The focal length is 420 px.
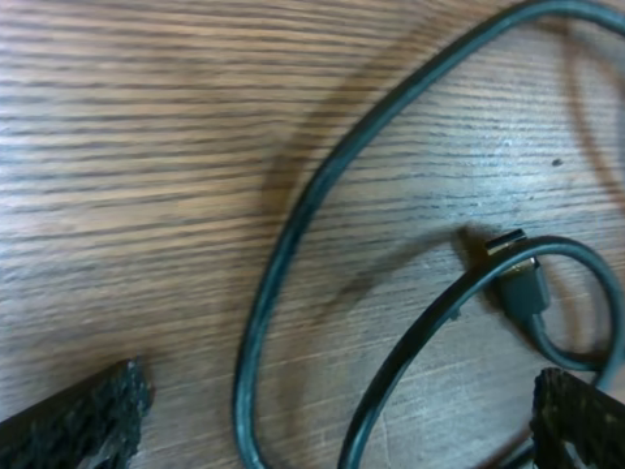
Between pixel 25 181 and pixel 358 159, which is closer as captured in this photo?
pixel 25 181

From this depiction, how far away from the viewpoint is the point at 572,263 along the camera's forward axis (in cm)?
14.5

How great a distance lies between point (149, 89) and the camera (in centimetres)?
9.2

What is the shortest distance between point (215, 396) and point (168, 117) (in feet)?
0.225

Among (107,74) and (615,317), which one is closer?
(107,74)

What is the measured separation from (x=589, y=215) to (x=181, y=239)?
0.137m

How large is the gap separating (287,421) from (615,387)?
0.145m

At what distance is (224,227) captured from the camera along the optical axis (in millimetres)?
103

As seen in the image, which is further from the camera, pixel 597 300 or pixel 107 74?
pixel 597 300

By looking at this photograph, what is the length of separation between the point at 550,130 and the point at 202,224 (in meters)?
0.112

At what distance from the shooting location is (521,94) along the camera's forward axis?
0.125m

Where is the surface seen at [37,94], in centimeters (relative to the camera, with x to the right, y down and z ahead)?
(-5.3, -2.7, 8.6)

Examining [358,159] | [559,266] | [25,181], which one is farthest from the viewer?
[559,266]

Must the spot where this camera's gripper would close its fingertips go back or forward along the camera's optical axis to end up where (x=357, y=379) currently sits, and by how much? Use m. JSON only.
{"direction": "forward", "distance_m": 0.028}

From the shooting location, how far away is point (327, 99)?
4.14 inches

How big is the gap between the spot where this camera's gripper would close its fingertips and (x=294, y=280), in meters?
0.029

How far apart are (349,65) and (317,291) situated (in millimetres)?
59

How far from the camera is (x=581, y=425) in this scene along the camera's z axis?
0.075 meters

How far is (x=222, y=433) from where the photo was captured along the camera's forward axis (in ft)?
0.366

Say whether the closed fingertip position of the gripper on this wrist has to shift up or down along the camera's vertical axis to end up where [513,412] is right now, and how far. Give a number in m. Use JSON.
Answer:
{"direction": "down", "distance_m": 0.031}

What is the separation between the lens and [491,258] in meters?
0.121

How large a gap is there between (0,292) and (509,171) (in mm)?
135

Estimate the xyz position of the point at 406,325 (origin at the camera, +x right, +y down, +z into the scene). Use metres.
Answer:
(0.029, 0.027, 0.125)

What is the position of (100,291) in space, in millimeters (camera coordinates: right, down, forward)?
(-46, 12, 96)

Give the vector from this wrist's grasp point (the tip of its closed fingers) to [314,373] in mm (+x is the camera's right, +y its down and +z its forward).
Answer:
(-6, 5, 23)

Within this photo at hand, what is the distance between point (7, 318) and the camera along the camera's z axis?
0.299ft

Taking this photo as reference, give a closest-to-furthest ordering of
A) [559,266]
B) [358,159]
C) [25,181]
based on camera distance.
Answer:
[25,181] < [358,159] < [559,266]
